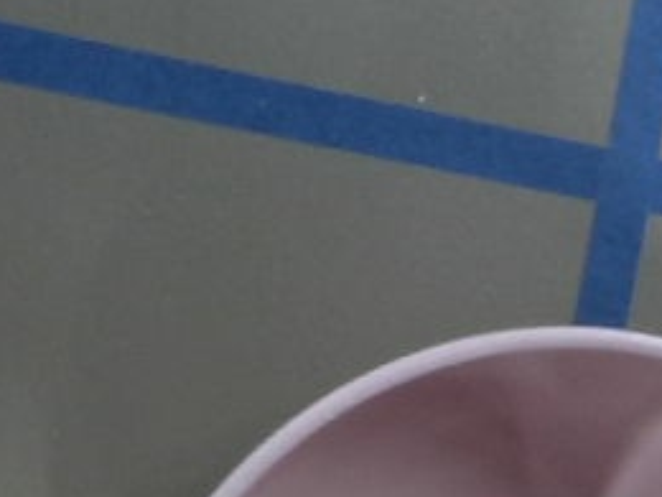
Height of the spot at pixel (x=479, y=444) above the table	17 mm.
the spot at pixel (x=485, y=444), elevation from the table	17 mm.
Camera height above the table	211 mm.
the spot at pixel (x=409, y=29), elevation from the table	0 mm.
